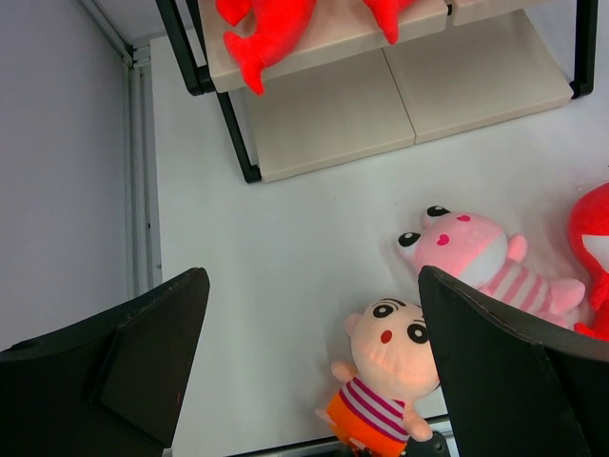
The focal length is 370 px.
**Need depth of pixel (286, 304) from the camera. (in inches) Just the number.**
19.7

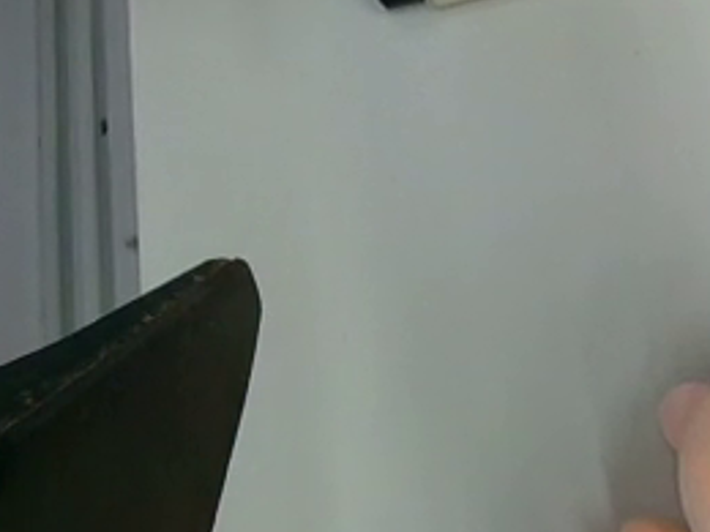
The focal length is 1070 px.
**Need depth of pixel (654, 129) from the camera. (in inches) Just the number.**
19.8

